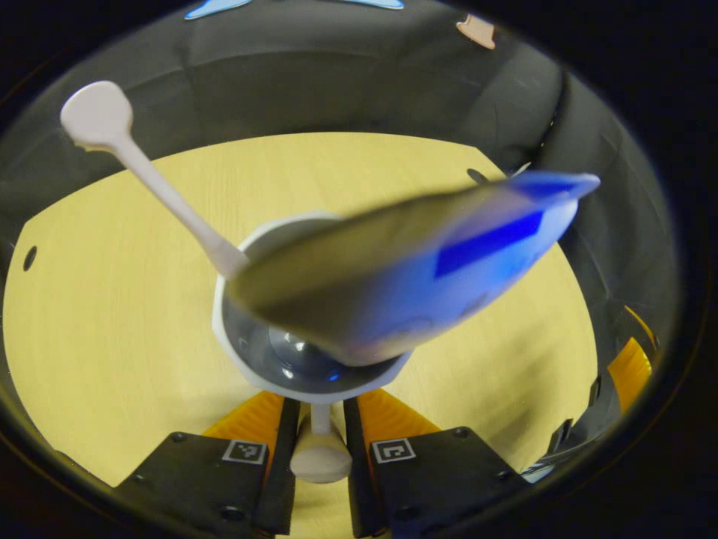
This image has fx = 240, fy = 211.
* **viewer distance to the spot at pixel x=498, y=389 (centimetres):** 23.4
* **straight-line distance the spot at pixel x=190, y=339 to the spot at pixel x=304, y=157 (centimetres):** 32.9
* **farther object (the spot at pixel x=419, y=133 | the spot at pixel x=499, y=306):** spot at pixel x=419, y=133
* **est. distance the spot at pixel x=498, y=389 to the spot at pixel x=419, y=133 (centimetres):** 59.5
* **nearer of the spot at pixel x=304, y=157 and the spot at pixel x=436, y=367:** spot at pixel x=436, y=367
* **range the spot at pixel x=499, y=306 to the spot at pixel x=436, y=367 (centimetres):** 14.6
